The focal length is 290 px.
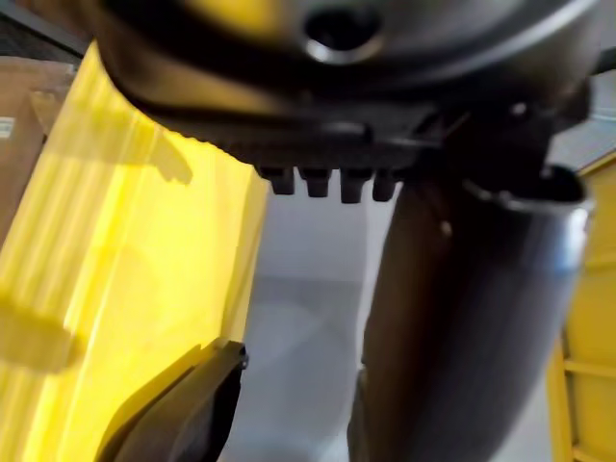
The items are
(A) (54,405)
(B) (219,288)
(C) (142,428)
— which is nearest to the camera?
(A) (54,405)

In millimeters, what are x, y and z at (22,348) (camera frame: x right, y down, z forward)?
(-147, 51, 139)

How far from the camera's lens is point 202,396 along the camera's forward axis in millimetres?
229

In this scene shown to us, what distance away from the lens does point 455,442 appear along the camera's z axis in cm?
5.8

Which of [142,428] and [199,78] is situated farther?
[142,428]

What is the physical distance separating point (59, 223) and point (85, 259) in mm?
25

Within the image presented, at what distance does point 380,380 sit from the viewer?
0.068 meters

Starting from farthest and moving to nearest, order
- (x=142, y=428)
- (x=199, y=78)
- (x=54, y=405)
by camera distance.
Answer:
(x=142, y=428), (x=54, y=405), (x=199, y=78)

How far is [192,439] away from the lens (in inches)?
8.72

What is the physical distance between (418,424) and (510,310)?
0.032m

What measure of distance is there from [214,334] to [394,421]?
366 millimetres

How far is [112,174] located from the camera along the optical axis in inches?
6.74

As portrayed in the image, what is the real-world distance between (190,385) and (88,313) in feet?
0.375

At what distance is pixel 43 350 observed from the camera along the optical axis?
0.467 ft

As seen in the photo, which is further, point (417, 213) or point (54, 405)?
point (54, 405)

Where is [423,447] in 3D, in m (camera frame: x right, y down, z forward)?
(0.022, 0.042, 0.061)

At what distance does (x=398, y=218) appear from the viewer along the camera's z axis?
6.3 centimetres

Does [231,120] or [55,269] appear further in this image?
[55,269]

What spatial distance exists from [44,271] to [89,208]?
40 mm

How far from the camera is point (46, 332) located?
14.5 centimetres

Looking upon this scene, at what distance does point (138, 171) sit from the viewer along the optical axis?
180 millimetres

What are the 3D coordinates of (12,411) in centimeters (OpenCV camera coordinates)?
(-14.4, 7.7, 12.9)
